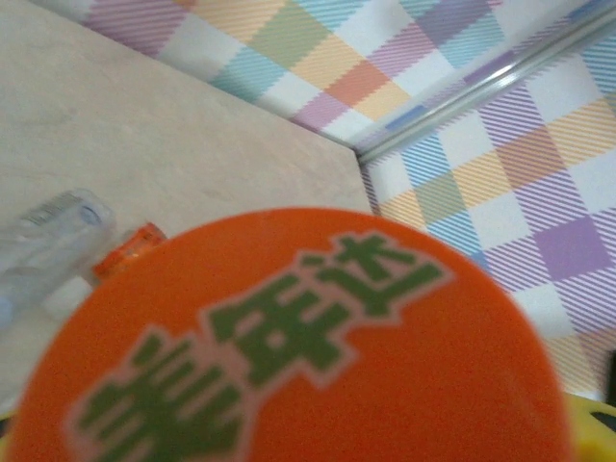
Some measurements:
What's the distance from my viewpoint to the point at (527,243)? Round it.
about 66 cm
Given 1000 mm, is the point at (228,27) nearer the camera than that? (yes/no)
yes
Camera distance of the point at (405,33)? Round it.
about 56 cm
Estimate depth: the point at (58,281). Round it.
about 27 cm
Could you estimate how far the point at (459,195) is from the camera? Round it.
about 75 cm
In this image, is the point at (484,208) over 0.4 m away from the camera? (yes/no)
yes
